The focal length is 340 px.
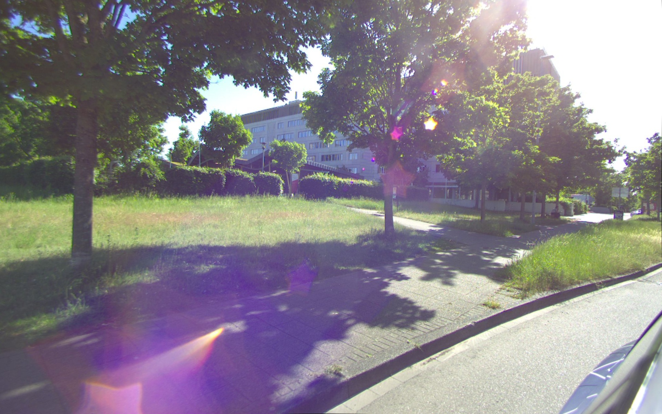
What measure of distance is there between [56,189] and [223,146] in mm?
10656

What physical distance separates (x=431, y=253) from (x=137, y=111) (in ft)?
23.1

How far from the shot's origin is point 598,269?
6977mm

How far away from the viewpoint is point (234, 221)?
12.8m

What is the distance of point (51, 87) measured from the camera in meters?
4.19

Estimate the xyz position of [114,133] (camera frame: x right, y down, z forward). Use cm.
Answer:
(-1228, -387, 1986)

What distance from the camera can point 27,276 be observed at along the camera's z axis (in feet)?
15.8

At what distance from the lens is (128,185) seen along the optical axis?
19858mm

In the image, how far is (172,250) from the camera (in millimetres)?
7163

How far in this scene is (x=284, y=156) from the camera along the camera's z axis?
31.0 metres

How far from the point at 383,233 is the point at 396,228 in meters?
2.55

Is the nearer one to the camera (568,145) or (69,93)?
(69,93)

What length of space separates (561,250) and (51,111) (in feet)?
103

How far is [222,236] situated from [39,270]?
4566mm

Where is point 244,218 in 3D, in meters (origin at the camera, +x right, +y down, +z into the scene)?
(-3.21, 0.59, 13.38)

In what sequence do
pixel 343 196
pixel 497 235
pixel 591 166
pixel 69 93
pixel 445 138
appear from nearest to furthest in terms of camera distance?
pixel 69 93
pixel 445 138
pixel 497 235
pixel 591 166
pixel 343 196

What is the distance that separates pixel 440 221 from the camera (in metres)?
17.9

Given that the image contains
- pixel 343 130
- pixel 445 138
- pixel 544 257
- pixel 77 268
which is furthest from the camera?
pixel 343 130

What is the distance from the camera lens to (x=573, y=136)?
70.4 feet

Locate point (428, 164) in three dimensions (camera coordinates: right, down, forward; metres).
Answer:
(22.25, -8.20, 74.69)

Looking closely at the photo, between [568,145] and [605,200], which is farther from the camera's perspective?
[605,200]

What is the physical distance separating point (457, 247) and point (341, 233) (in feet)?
12.4

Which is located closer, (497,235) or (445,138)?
(445,138)
